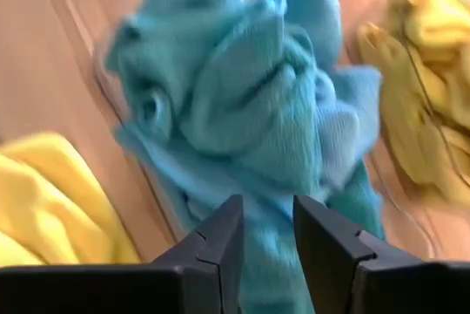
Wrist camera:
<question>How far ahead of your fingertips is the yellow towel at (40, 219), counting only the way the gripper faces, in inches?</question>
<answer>3.9</answer>
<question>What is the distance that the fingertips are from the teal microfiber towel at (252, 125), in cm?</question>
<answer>7.6</answer>
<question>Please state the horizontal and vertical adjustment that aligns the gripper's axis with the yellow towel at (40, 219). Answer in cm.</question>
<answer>17.6 to the left; 7.1 down</answer>
